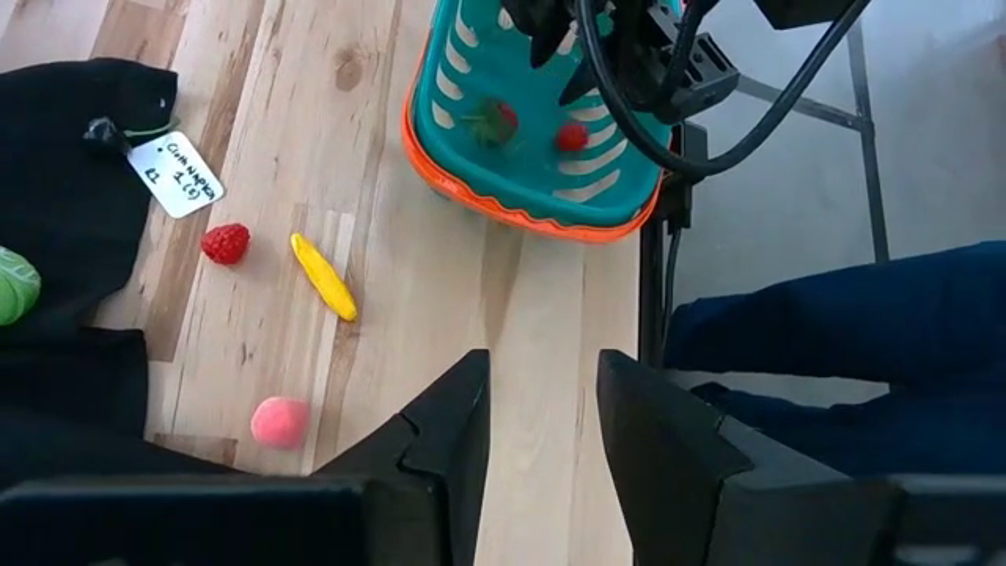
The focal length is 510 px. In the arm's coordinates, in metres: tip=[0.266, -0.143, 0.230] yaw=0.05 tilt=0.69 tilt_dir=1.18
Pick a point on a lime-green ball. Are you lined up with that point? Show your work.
Lime-green ball: pixel (29, 282)
Spot straight below the gripper: (399, 409)
Error right in the image ≈ -0.199 m
Error up in the image ≈ 0.062 m
Image right, in the arm's axes = (cos(yaw), sin(yaw)) = (cos(0.05), sin(0.05)) = (0.999, 0.050)
Image up, in the arm's axes = (-sin(yaw), cos(yaw)) = (-0.050, 0.999)
Move = error right × image right + error up × image up = -0.199 × (0.999, 0.050) + 0.062 × (-0.050, 0.999) = (-0.202, 0.052) m
Target = tip + move = (0.266, -0.143) + (-0.202, 0.052) = (0.064, -0.091) m
Length of the move = √((-0.202)² + 0.052²) = 0.209 m
Lined up (within 0.02 m)? 0.209 ≥ 0.02, so no
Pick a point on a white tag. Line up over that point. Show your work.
White tag: pixel (179, 180)
Spot straight below the gripper: (399, 409)
Error right in the image ≈ -0.145 m
Error up in the image ≈ 0.139 m
Image right, in the arm's axes = (cos(yaw), sin(yaw)) = (cos(0.05), sin(0.05)) = (0.999, 0.050)
Image up, in the arm's axes = (-sin(yaw), cos(yaw)) = (-0.050, 0.999)
Move = error right × image right + error up × image up = -0.145 × (0.999, 0.050) + 0.139 × (-0.050, 0.999) = (-0.152, 0.132) m
Target = tip + move = (0.266, -0.143) + (-0.152, 0.132) = (0.114, -0.011) m
Length of the move = √((-0.152)² + 0.132²) = 0.201 m
Lined up to begin with (within 0.02 m)? 0.201 ≥ 0.02, so no
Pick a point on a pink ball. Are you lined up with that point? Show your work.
Pink ball: pixel (280, 414)
Spot straight below the gripper: (399, 409)
Error right in the image ≈ -0.071 m
Error up in the image ≈ -0.004 m
Image right, in the arm's axes = (cos(yaw), sin(yaw)) = (cos(0.05), sin(0.05)) = (0.999, 0.050)
Image up, in the arm's axes = (-sin(yaw), cos(yaw)) = (-0.050, 0.999)
Move = error right × image right + error up × image up = -0.071 × (0.999, 0.050) + (-0.004) × (-0.050, 0.999) = (-0.071, -0.008) m
Target = tip + move = (0.266, -0.143) + (-0.071, -0.008) = (0.195, -0.151) m
Length of the move = √((-0.071)² + (-0.008)²) = 0.071 m
Lined up (within 0.02 m)? 0.071 ≥ 0.02, so no
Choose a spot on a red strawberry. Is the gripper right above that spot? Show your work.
Red strawberry: pixel (225, 241)
Spot straight below the gripper: (399, 409)
Error right in the image ≈ -0.112 m
Error up in the image ≈ 0.098 m
Image right, in the arm's axes = (cos(yaw), sin(yaw)) = (cos(0.05), sin(0.05)) = (0.999, 0.050)
Image up, in the arm's axes = (-sin(yaw), cos(yaw)) = (-0.050, 0.999)
Move = error right × image right + error up × image up = -0.112 × (0.999, 0.050) + 0.098 × (-0.050, 0.999) = (-0.117, 0.092) m
Target = tip + move = (0.266, -0.143) + (-0.117, 0.092) = (0.149, -0.051) m
Length of the move = √((-0.117)² + 0.092²) = 0.149 m
Lined up (within 0.02 m)? 0.149 ≥ 0.02, so no
